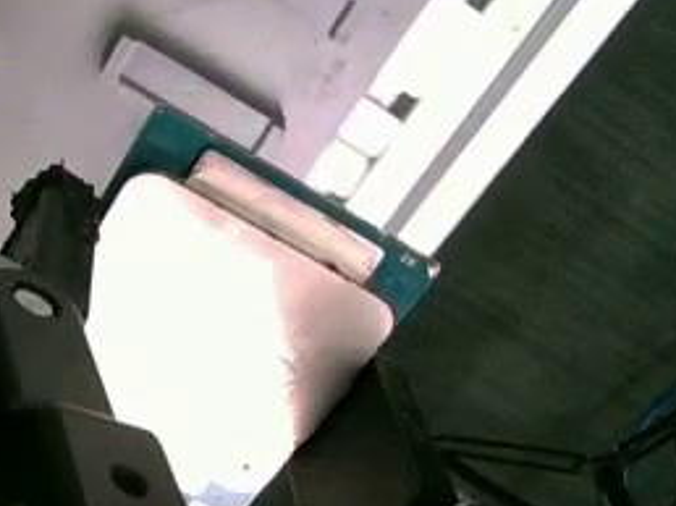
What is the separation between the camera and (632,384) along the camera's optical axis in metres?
1.402

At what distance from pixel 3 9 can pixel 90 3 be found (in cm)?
2.7

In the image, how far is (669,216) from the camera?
1.309 metres

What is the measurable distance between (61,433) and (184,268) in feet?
0.185

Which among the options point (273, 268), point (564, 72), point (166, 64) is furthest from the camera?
point (564, 72)

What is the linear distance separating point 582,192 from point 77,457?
1.240 meters

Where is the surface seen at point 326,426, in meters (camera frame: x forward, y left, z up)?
(0.157, 0.002, -0.026)

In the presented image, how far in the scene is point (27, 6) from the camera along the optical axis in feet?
1.043

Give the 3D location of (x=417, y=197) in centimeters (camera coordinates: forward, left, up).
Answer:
(36.4, -2.5, 1.8)

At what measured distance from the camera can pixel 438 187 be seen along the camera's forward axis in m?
0.362

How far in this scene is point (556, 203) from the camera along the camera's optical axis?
4.221ft

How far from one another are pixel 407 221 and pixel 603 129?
93.6cm

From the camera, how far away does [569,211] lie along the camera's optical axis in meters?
1.294

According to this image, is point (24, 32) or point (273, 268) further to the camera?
point (24, 32)

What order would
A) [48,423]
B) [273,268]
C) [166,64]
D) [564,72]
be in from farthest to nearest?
[564,72] > [166,64] > [273,268] > [48,423]

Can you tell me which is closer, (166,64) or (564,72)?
(166,64)

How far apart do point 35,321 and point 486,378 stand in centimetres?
129.7

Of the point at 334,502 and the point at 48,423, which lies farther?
the point at 334,502

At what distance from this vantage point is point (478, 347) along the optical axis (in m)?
1.356

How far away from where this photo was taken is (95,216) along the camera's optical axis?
13.7 cm

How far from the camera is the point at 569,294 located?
1341 mm

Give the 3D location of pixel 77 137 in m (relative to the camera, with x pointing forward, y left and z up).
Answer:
(0.336, 0.085, 0.038)
